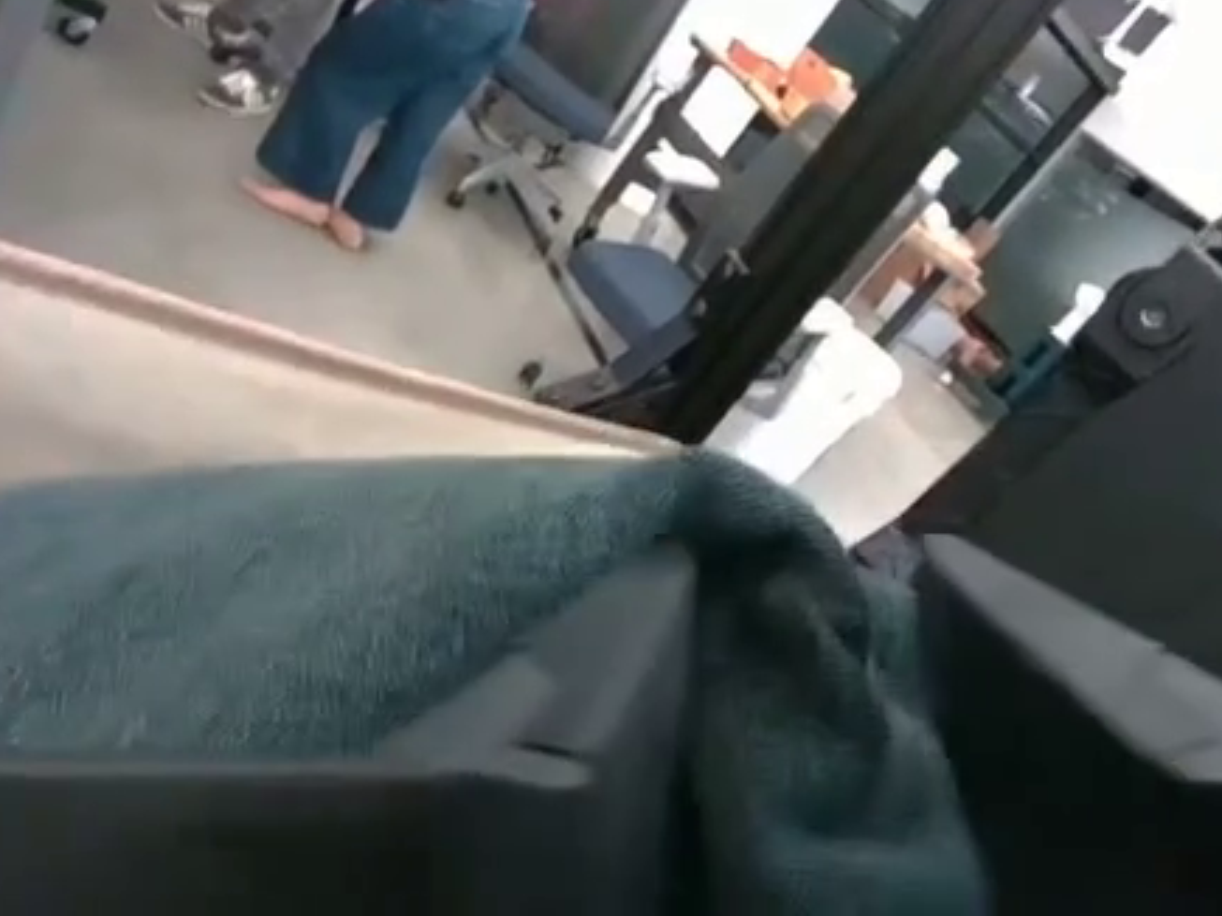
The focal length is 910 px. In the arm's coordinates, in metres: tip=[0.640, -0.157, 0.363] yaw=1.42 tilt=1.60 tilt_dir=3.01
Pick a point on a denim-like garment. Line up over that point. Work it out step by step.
Denim-like garment: at (768, 605)
Spot straight below the gripper: (792, 577)
Offset right in the image ≈ -0.003 m
Offset up in the image ≈ -0.007 m
Image right, in the arm's axes = (cos(yaw), sin(yaw)) = (cos(1.42), sin(1.42)) = (0.150, 0.989)
Image up, in the arm's axes = (-sin(yaw), cos(yaw)) = (-0.989, 0.150)
Move = offset right * image right + offset up * image up = -0.003 * (0.150, 0.989) + (-0.007) * (-0.989, 0.150) = (0.006, -0.004) m
New position = tip + move = (0.640, -0.157) + (0.006, -0.004) = (0.646, -0.161) m
Length of the move = sqrt(0.006^2 + (-0.004)^2) = 0.007 m
Already lined up (within 0.02 m)? 0.007 < 0.02, so yes
